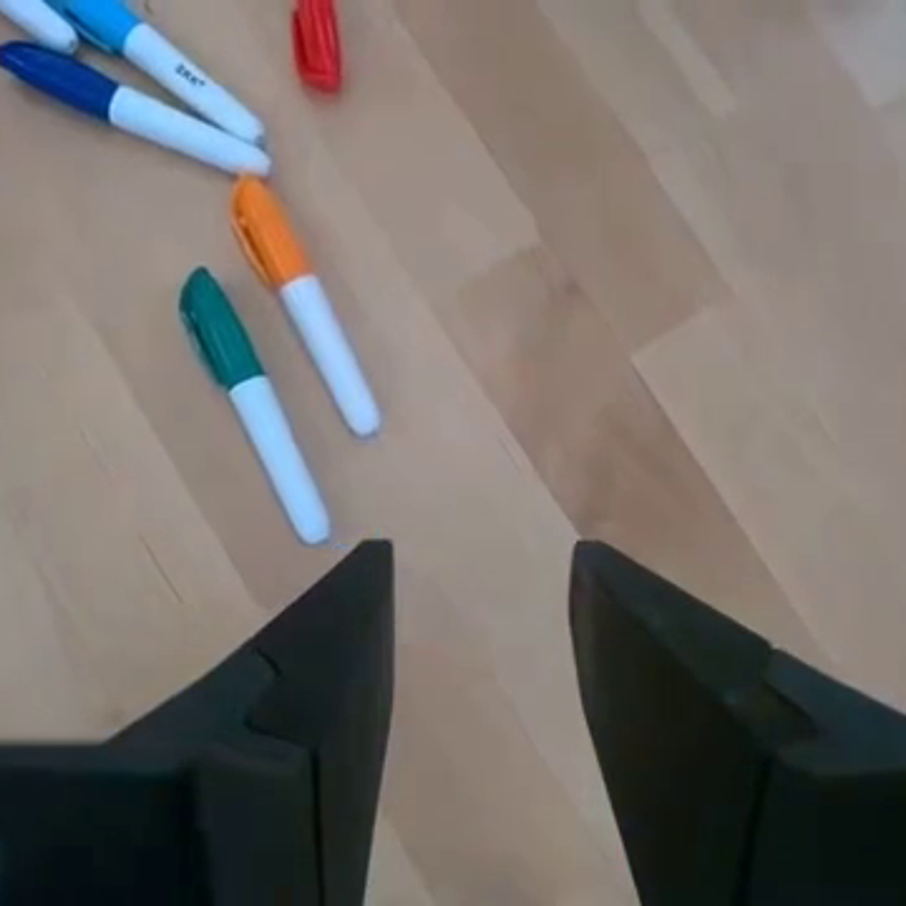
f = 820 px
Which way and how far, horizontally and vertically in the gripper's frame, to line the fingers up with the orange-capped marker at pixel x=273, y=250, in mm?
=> To line the gripper up with the orange-capped marker at pixel x=273, y=250 in its own frame, it should move 53 mm to the left and 25 mm up.
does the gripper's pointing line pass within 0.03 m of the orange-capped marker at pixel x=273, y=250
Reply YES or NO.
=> NO
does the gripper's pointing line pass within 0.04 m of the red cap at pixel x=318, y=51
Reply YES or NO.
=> NO
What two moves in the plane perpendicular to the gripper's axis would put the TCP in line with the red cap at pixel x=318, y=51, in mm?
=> In gripper coordinates, pointing the fingers straight at the red cap at pixel x=318, y=51 calls for a shift of 41 mm to the left and 85 mm up.
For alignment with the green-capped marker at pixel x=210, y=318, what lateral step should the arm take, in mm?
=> The left/right gap between the gripper fingers and the green-capped marker at pixel x=210, y=318 measures 70 mm to the left.
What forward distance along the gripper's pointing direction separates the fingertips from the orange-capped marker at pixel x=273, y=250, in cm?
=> Depth-wise, along the approach, the orange-capped marker at pixel x=273, y=250 lies in front of the fingers by 16.0 cm.
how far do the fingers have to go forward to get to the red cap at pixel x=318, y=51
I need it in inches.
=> Only counting the approach direction, the red cap at pixel x=318, y=51 is forward of the fingertip plane by 7.8 in.
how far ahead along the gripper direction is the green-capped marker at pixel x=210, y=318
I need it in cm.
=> The gripper's remaining advance to be level with the green-capped marker at pixel x=210, y=318 is 14.5 cm.
